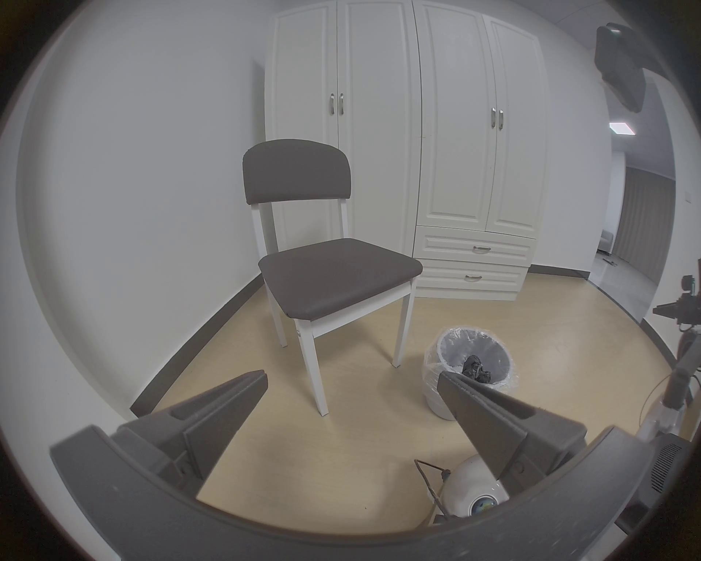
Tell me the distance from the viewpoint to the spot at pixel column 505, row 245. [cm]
88.8 centimeters
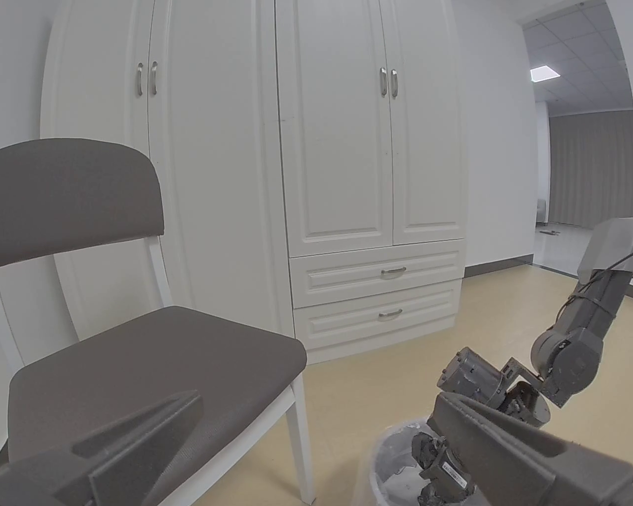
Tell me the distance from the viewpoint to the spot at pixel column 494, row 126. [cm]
165.5 centimeters
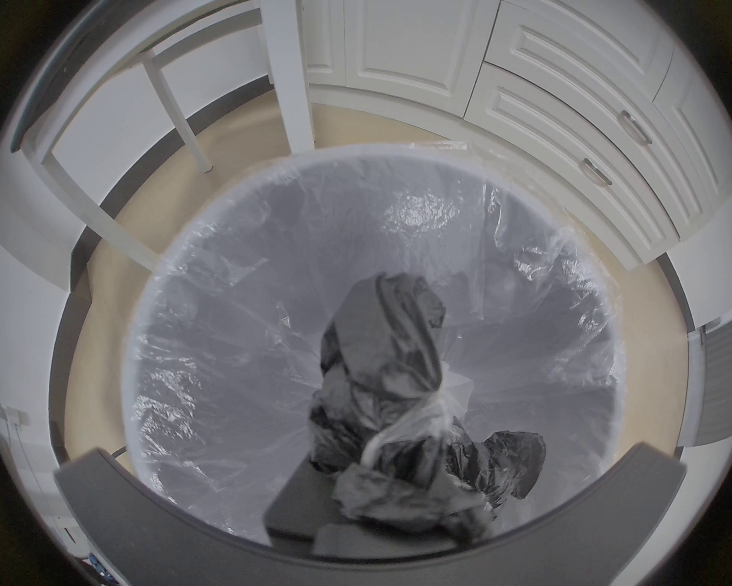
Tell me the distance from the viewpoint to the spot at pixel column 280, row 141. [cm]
47.4 centimeters
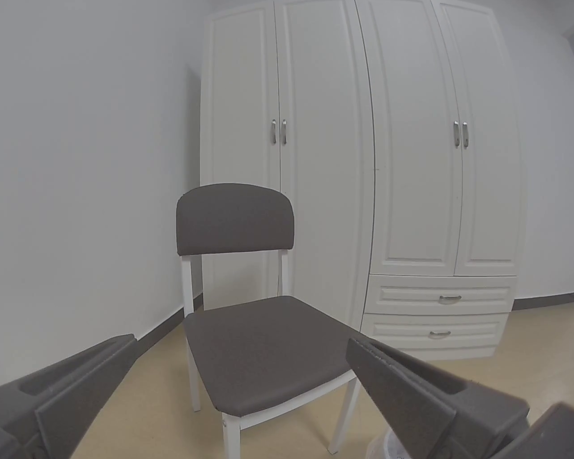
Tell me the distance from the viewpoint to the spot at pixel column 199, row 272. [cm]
135.6 centimeters
